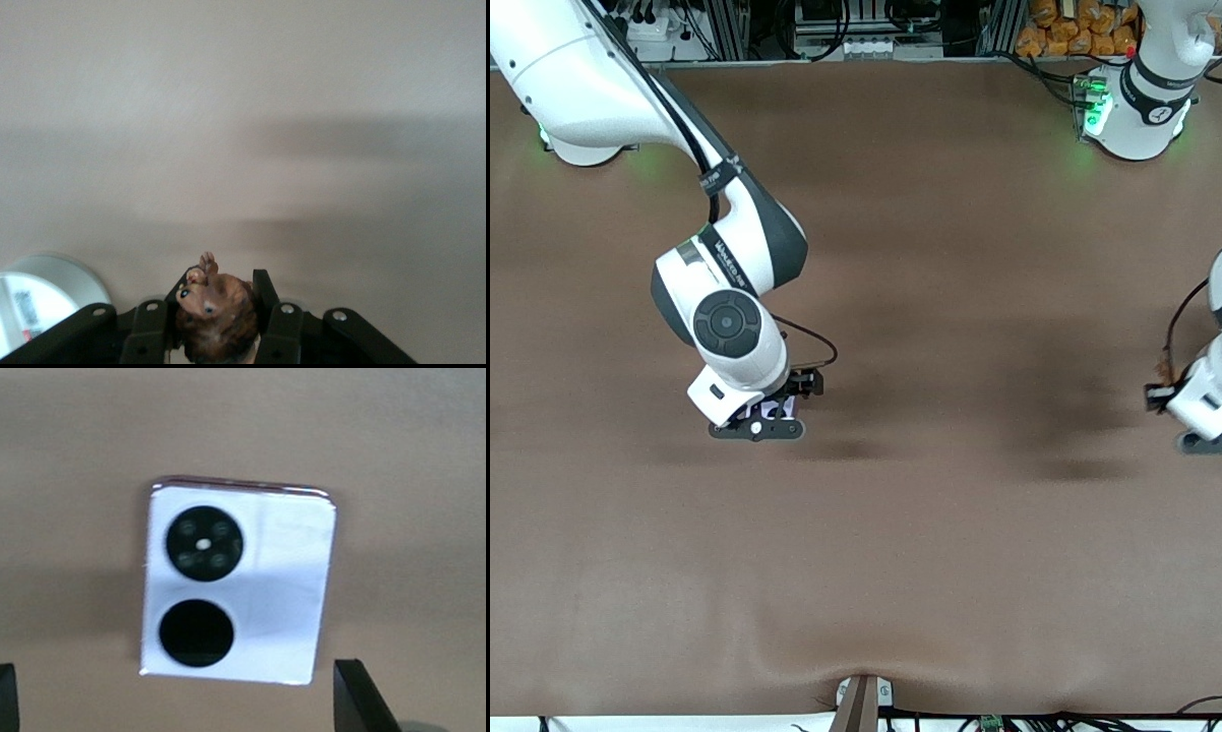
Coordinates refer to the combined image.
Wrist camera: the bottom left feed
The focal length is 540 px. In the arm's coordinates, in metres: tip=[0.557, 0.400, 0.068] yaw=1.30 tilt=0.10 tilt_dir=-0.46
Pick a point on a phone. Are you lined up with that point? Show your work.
Phone: pixel (239, 581)
Where the gripper would land: (185, 598)
Gap right in the picture: about 0.021 m
Gap up in the picture: about 0.006 m
Picture right, in the arm's axes = (cos(yaw), sin(yaw)) = (cos(1.30), sin(1.30)) = (0.267, 0.964)
Picture up, in the arm's axes = (-sin(yaw), cos(yaw)) = (-0.964, 0.267)
Move = gap right * picture right + gap up * picture up = 0.021 * (0.267, 0.964) + 0.006 * (-0.964, 0.267) = (0.000, 0.022) m
New position = tip + move = (0.557, 0.400) + (0.000, 0.022) = (0.557, 0.422) m
Distance to move = sqrt(0.000^2 + 0.022^2) = 0.022 m
Lined up (within 0.02 m)? 0.022 >= 0.02, so no
